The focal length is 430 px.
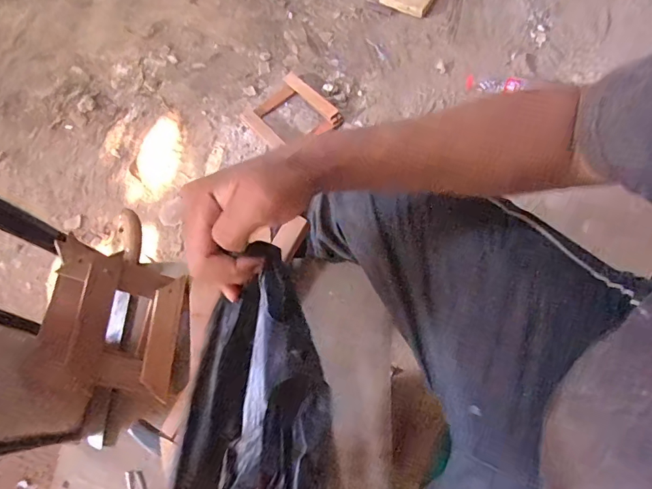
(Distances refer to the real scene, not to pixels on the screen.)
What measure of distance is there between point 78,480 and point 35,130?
117.9cm

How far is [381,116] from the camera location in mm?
1247

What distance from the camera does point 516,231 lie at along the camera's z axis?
0.439 metres

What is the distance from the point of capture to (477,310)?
1.430 feet

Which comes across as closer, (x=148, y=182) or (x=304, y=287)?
(x=304, y=287)

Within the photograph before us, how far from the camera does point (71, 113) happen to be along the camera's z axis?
1337 millimetres

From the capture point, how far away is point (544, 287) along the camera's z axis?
431 mm

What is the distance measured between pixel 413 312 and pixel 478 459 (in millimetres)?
153

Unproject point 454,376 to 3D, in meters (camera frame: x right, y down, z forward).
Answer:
(0.133, 0.137, 0.446)

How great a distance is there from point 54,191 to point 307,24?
91.8cm

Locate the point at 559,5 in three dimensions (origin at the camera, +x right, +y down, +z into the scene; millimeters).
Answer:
(706, -721, 1297)

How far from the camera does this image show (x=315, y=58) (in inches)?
52.61

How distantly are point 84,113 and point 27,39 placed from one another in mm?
287

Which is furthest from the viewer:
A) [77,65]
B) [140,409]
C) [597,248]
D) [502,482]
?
[77,65]

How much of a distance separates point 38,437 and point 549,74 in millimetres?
1425

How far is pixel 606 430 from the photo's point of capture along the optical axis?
0.289 metres

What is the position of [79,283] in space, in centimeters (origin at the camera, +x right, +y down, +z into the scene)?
(-29.3, 4.7, 51.1)

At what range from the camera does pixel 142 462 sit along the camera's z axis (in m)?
0.544

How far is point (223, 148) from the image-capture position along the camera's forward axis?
1.244 metres

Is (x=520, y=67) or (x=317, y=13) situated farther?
(x=317, y=13)

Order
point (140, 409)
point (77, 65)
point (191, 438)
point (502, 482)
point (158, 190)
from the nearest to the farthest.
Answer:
point (191, 438) < point (502, 482) < point (140, 409) < point (158, 190) < point (77, 65)

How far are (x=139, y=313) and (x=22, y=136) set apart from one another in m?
1.025

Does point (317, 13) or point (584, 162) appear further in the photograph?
point (317, 13)
